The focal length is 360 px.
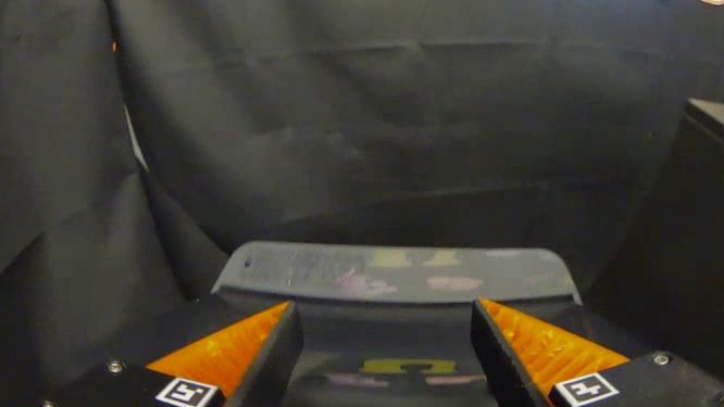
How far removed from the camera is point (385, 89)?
0.687 meters

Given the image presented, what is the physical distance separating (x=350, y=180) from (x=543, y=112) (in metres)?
0.468

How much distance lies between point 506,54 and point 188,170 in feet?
2.370

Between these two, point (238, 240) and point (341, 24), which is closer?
point (341, 24)

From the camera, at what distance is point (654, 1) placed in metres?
0.481

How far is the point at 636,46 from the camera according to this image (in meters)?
0.566

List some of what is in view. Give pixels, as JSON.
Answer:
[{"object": "washing machine", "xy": [383, 398]}]

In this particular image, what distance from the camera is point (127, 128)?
545 millimetres

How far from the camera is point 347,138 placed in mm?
736

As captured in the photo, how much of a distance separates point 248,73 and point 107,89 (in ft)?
0.932

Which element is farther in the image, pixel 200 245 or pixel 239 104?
pixel 200 245

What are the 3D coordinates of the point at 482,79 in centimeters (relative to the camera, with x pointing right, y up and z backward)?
(25.0, 29.3, -67.0)

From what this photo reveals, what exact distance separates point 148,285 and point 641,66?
4.084 ft

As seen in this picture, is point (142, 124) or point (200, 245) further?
point (200, 245)

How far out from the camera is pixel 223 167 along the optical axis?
0.692m

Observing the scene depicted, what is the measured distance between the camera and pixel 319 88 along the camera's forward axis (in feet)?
2.200

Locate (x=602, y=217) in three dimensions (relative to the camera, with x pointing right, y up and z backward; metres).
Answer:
(0.676, -0.068, -0.846)

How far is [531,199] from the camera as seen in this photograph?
2.697 ft
